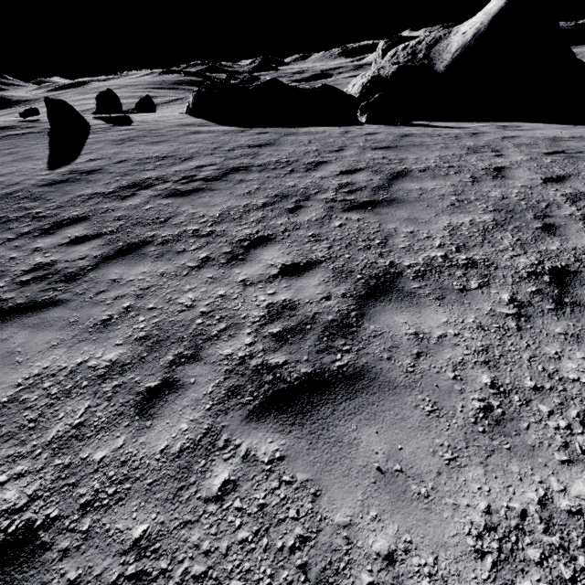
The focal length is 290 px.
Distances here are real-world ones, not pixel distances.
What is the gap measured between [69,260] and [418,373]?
17.7 ft

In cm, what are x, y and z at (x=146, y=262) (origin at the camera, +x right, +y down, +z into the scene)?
(-228, -46, 457)

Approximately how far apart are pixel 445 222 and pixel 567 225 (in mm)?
1747

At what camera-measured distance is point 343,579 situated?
1709mm

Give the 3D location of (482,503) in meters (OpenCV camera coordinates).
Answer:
(1.25, 1.39, 1.93)

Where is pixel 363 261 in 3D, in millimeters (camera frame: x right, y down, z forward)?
(1008, -436, 4160)

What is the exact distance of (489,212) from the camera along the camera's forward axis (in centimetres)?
502

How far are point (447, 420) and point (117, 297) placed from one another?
4.06 meters

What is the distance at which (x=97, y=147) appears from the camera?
10.6 m

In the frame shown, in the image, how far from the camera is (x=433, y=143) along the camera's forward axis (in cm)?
875

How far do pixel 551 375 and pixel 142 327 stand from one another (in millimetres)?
4184

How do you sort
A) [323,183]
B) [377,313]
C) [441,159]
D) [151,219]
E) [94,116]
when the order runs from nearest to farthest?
[377,313]
[151,219]
[323,183]
[441,159]
[94,116]

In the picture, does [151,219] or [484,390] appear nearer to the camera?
[484,390]

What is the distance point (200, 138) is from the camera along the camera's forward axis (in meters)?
11.0

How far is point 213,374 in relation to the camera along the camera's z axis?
2887mm

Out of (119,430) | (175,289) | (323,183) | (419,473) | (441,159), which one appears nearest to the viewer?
(419,473)

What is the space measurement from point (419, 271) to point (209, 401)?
3.01 metres

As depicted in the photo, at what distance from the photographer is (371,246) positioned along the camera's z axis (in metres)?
4.46

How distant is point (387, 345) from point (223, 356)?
5.55 feet

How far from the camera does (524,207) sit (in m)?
5.09

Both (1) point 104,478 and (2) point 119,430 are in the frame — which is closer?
(1) point 104,478

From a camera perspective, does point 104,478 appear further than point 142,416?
No

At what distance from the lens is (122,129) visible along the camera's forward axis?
13.1 metres
